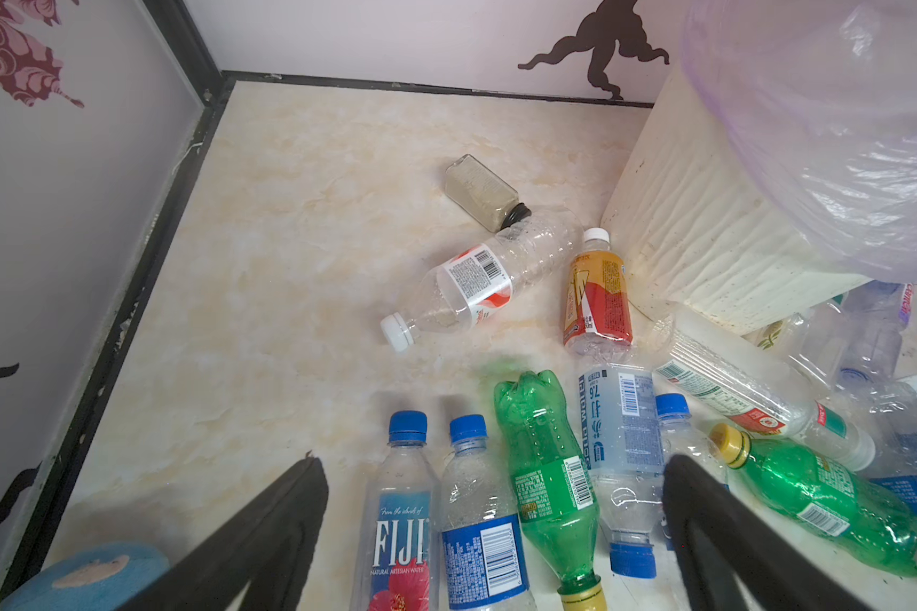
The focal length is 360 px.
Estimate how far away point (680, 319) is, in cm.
34.0
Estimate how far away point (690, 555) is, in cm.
8.3
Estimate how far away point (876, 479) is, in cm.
32.3
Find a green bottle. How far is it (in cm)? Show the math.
Position in the image: (557, 505)
Edge pixels: (517, 502), (591, 485)
Size in the image = sqrt((591 - 517)**2 + (502 - 485)**2) = 76 px
True size ~ 5.5 cm
Depth = focal length * true size / size in the image = 360 * 5.5 / 76 = 26.1 cm
